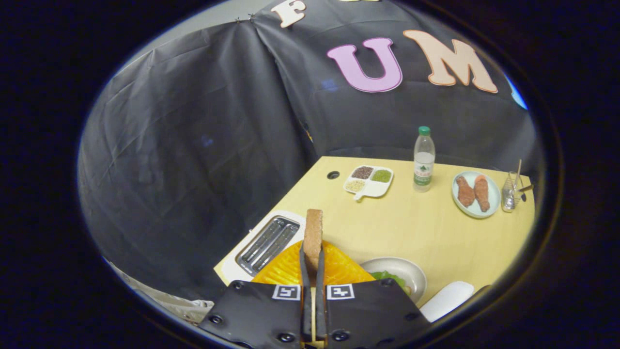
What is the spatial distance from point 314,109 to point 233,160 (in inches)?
19.77

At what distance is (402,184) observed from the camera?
1.596ft

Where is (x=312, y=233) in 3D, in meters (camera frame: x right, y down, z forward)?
(-0.002, 0.052, 0.130)

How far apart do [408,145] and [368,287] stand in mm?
738

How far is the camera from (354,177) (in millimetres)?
576

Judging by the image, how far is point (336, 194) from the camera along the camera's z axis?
563 millimetres

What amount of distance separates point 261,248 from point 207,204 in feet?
1.714

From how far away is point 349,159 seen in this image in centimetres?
72.3

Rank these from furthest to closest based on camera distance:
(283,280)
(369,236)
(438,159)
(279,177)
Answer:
1. (279,177)
2. (438,159)
3. (369,236)
4. (283,280)

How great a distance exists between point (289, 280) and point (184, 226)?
744mm

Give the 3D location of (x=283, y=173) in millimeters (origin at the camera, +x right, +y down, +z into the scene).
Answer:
(-177, -50, 895)

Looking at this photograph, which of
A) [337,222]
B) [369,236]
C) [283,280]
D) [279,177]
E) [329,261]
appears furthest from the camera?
[279,177]

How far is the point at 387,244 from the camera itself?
1.127 ft

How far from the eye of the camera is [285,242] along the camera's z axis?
254mm

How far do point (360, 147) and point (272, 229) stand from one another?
66.5 cm

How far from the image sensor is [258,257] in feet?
0.788

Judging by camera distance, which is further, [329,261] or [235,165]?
[235,165]

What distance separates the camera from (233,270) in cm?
21.1

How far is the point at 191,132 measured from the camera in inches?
19.75

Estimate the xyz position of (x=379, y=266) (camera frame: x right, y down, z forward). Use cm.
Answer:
(14.4, 22.1, 28.5)

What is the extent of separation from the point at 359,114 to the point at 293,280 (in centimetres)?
75.1

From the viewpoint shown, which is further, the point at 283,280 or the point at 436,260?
the point at 436,260

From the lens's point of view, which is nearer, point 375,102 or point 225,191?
point 375,102
